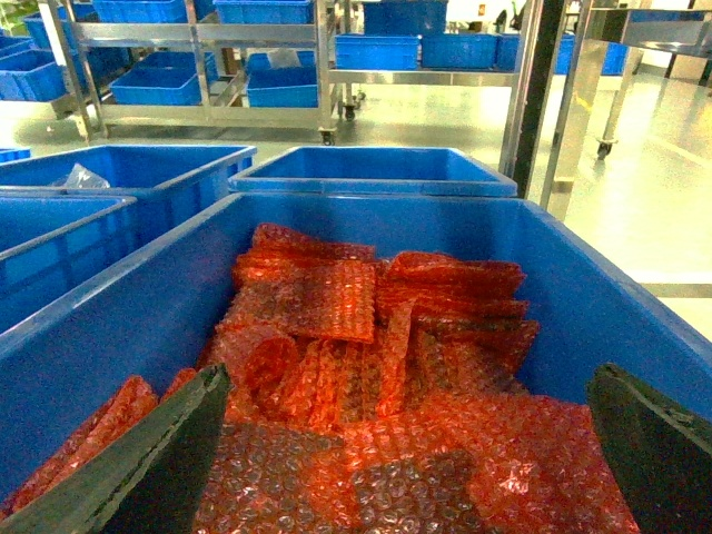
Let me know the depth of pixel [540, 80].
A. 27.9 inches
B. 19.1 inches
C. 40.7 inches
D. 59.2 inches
A
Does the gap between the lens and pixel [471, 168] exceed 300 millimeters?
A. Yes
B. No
A
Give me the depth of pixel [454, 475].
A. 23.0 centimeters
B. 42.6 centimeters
A
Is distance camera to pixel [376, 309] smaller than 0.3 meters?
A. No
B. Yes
A
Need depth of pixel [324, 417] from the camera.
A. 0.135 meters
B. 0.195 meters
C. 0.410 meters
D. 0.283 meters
D
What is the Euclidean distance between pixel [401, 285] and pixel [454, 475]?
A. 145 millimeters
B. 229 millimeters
B
